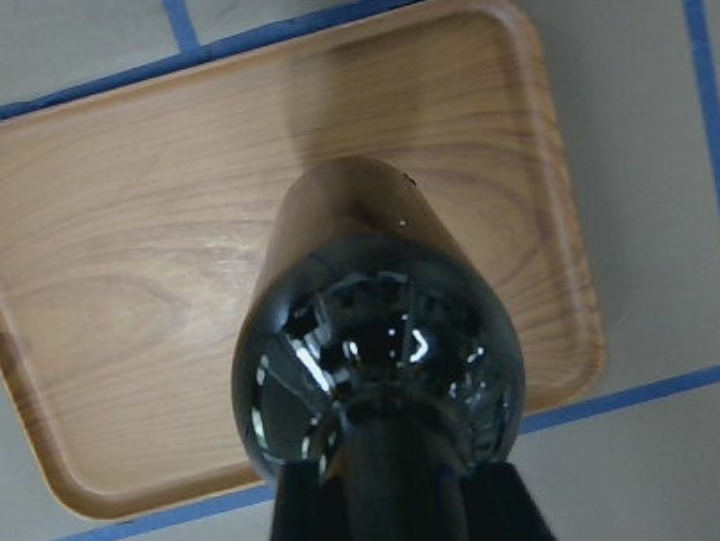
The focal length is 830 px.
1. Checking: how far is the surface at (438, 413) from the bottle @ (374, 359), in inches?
From the surface at (438, 413) to the bottle @ (374, 359) it is 0.8 inches.
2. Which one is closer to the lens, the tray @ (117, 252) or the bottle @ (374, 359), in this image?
Of the tray @ (117, 252) and the bottle @ (374, 359), the camera is closer to the bottle.
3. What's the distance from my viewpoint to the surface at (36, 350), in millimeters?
The estimated depth of the surface at (36, 350) from the camera is 442 millimeters.
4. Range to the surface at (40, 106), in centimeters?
The estimated depth of the surface at (40, 106) from the camera is 40.2 centimeters.
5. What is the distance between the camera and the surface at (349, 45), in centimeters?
The surface at (349, 45) sits 40.1 centimeters from the camera.
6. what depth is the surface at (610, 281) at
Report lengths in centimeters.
The camera is separated from the surface at (610, 281) by 45.1 centimeters.
